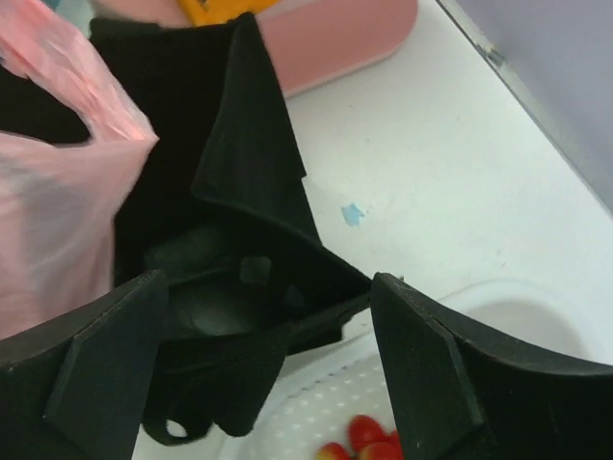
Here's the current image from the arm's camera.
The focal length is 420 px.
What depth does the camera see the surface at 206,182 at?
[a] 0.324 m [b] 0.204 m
b
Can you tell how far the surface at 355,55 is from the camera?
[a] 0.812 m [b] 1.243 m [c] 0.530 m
c
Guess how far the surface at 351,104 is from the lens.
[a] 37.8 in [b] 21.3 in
b
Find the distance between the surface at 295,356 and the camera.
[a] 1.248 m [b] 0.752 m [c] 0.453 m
c
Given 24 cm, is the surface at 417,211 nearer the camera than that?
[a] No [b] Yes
a
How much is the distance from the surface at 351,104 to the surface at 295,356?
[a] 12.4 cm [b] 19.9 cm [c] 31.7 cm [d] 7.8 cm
c
